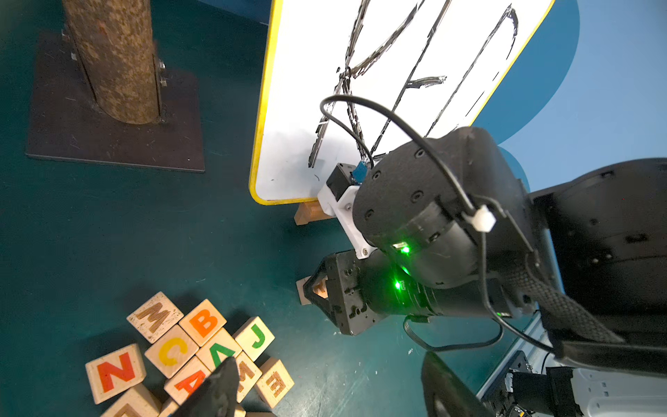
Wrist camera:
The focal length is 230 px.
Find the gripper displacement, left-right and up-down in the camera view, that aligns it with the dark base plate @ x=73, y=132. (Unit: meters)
0.249 meters to the left, 0.063 meters up
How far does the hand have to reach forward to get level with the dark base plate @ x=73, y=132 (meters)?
0.180 meters
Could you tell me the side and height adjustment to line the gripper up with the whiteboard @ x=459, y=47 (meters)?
0.141 meters to the right, 0.136 meters up
